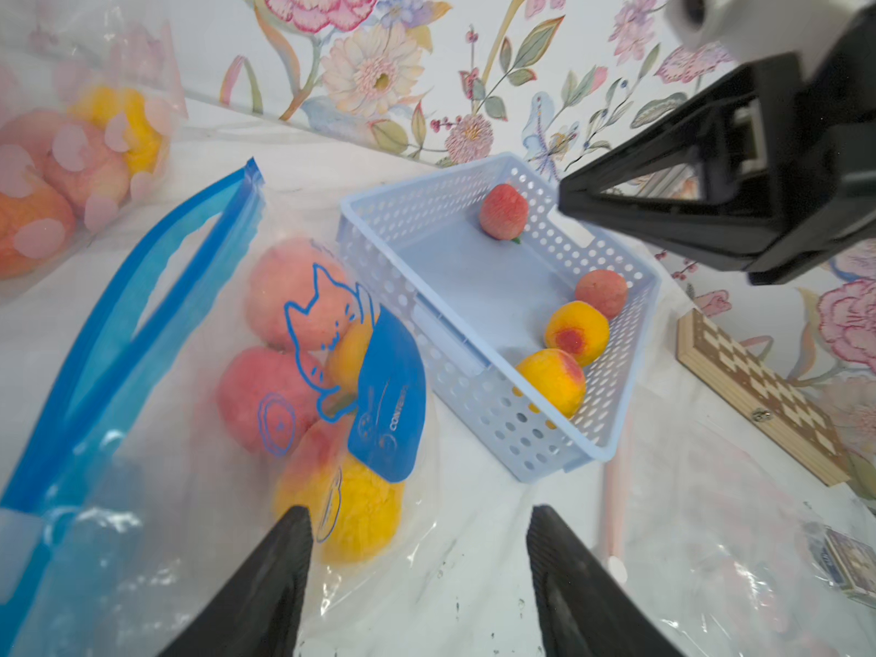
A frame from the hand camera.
Looking across the image horizontally, which side of the gripper fingers is the blue basket at (475, 293) on? right
would sliding the bag at (44, 105) to the right take it further from the gripper? (yes/no) no
To reach the bag at (44, 105), which is stationary, would the peach at (577, 327) move closer to the camera or farther from the camera? closer
In the picture, is the bag at (44, 105) further left or further right than the peach at (577, 327)? left
Versus the blue basket at (475, 293), is the bag at (44, 105) closer or farther in camera depth? closer
Should the gripper move down or up in the image if it needs to back off from the bag at (44, 105)? down
Take the bag at (44, 105) as the reference point: in the frame, is the peach at (577, 327) up or down from it? down
